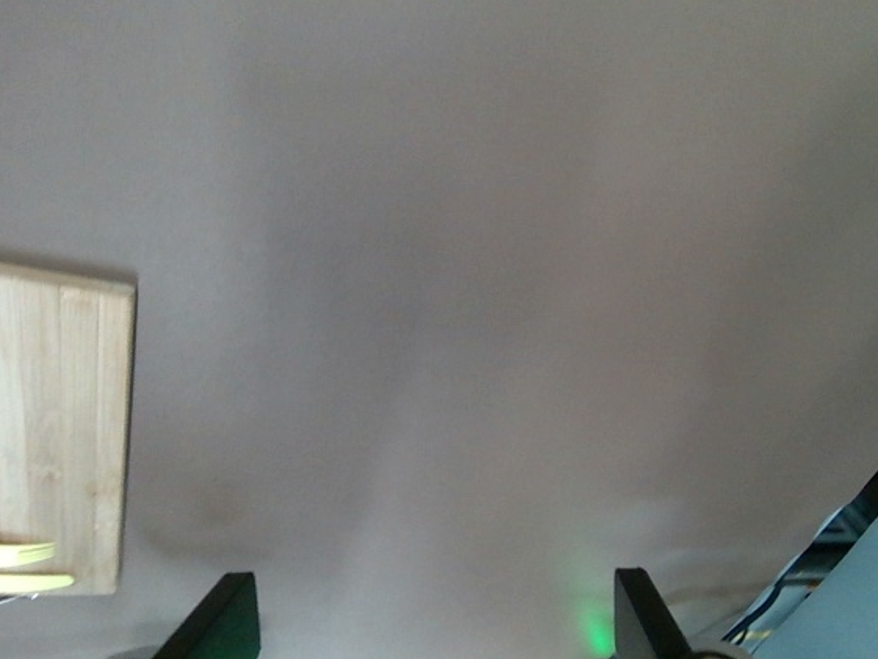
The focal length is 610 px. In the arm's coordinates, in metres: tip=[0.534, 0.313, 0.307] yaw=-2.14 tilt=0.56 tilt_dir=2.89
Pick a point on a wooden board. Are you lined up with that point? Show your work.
Wooden board: pixel (52, 331)
Going straight down, the gripper lands at: (366, 178)
Gap right in the image ≈ -0.216 m
Gap up in the image ≈ -0.076 m
Image right, in the arm's axes = (cos(yaw), sin(yaw)) = (cos(-2.14), sin(-2.14)) = (-0.539, -0.842)
Image up, in the arm's axes = (-sin(yaw), cos(yaw)) = (0.842, -0.539)
Move = gap right × image right + gap up × image up = -0.216 × (-0.539, -0.842) + (-0.076) × (0.842, -0.539) = (0.052, 0.223) m
Target = tip + move = (0.534, 0.313) + (0.052, 0.223) = (0.586, 0.536) m
Distance to move = √(0.052² + 0.223²) = 0.229 m
Lined up (within 0.02 m)? 0.229 ≥ 0.02, so no
